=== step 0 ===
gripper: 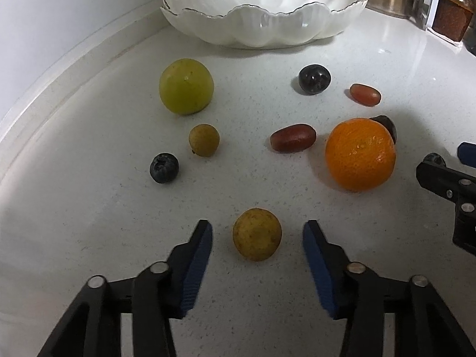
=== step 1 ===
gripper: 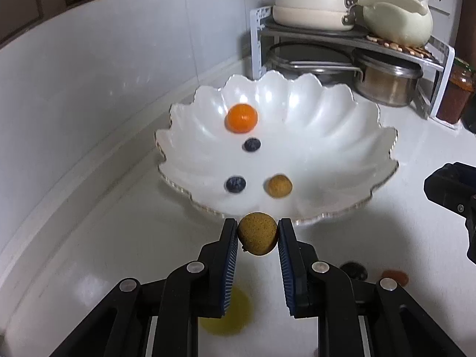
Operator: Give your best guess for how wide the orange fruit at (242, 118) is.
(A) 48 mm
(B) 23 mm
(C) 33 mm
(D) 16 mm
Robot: A
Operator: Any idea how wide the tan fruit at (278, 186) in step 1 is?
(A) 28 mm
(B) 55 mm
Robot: A
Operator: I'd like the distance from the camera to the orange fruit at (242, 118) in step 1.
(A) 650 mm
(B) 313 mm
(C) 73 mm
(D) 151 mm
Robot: B
